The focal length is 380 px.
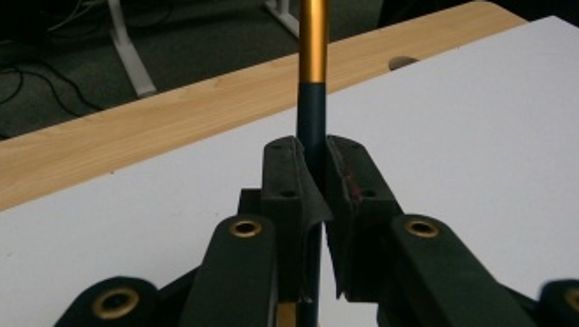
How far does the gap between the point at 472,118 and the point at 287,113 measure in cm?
17.9

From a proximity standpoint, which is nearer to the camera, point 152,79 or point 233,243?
point 233,243

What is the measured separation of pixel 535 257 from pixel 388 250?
0.860 ft

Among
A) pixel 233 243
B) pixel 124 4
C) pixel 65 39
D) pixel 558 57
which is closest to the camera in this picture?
pixel 233 243

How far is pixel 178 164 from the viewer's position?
30.6cm

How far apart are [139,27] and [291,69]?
1.527 meters

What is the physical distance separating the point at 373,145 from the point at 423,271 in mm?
285

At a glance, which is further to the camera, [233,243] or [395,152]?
[395,152]

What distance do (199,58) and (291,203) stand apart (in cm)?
161.1

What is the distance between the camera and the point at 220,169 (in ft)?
1.005

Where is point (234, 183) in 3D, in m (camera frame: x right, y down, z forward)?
(-0.043, 0.016, 0.299)

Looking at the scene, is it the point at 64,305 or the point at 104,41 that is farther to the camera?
the point at 104,41

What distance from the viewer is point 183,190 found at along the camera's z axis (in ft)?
0.950

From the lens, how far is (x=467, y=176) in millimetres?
325

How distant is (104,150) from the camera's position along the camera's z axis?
33.6cm

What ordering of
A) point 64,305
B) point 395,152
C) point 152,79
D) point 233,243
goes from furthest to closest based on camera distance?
point 152,79
point 395,152
point 64,305
point 233,243

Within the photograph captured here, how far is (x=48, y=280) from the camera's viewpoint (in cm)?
23.7

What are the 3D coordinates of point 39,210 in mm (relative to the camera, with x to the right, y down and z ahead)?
(-181, 34, 268)

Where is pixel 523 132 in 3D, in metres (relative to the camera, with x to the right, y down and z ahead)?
(0.220, -0.029, 0.367)

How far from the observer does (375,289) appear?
85 mm

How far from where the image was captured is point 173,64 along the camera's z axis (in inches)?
60.54

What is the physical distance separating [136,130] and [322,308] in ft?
0.768

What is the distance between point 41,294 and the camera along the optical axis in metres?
0.231
